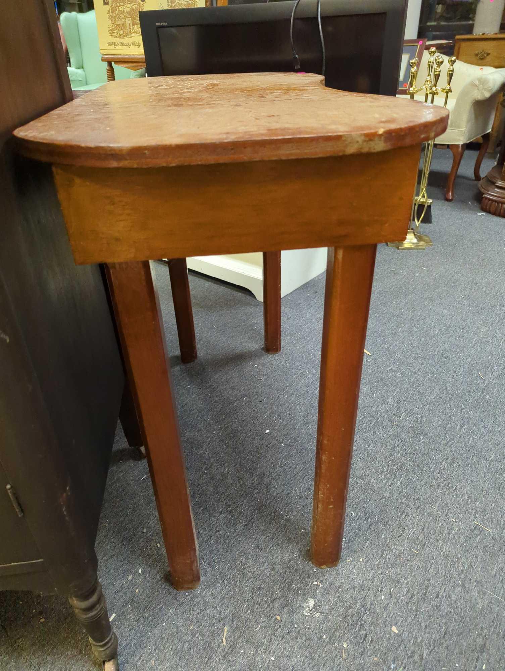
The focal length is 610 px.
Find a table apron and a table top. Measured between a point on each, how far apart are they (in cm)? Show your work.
Table apron: at (236, 206), depth: about 67.3 cm
Table top: at (222, 123), depth: about 65.0 cm
Difference in the image plane: about 8.5 cm
Depth difference = 67.3 - 65.0 = 2.3 cm
Straight-line distance = sqrt(difference in the image plane^2 + depth difference^2) = sqrt(8.5^2 + 2.3^2) = 8.8 cm
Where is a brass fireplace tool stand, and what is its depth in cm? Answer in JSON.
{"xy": [421, 196], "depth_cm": 243.7}
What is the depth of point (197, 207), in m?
0.666
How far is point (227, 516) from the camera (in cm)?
112.6
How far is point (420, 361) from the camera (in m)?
1.567
